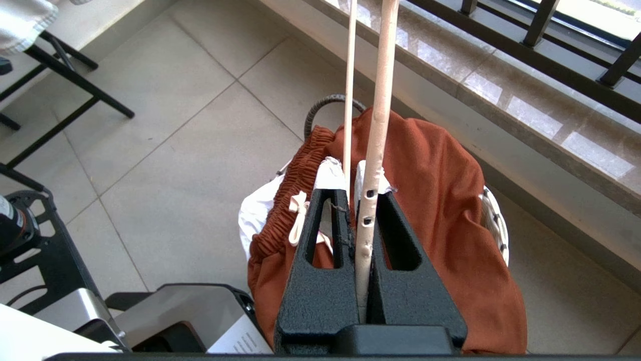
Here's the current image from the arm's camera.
Query: What margin of depth does the spot at pixel <185, 104> have over the spot at pixel <503, 304>? [inches] Roughly is fine.
Result: Roughly 31 inches.
